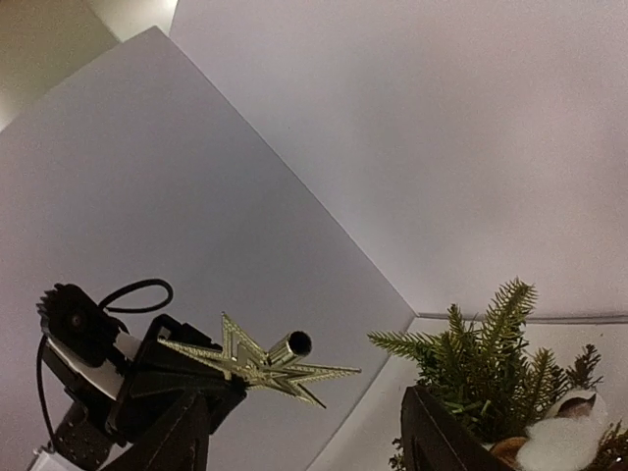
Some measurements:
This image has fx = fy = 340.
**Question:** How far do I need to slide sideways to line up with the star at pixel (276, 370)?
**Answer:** Left by 0.5 in

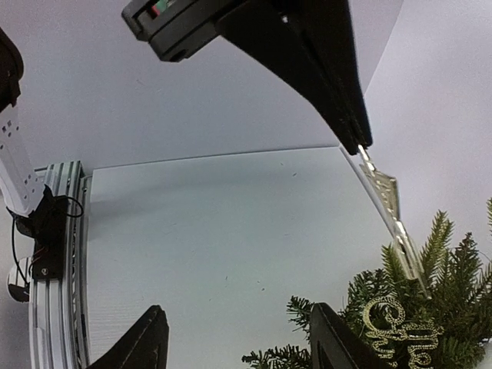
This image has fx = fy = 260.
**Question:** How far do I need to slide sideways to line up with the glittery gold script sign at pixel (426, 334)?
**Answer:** Right by 5.2 in

